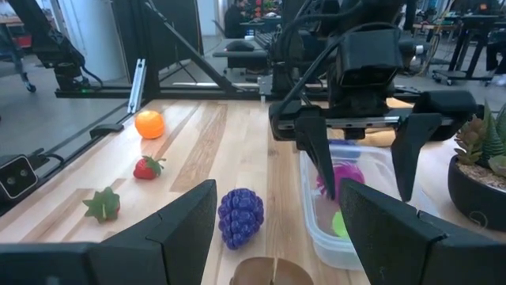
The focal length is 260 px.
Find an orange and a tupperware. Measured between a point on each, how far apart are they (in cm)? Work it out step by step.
Orange: pixel (150, 125), depth ≈ 48.0 cm
Tupperware: pixel (334, 249), depth ≈ 21.7 cm
Offset in the image plane ≈ 29.0 cm
Depth offset = 48.0 − 21.7 = 26.3 cm
Distance = √(offset in the image plane² + depth offset²) = √(29.0² + 26.3²) = 39.1 cm
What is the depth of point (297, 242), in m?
0.28
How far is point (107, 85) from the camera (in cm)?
78.4
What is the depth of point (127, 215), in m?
0.31
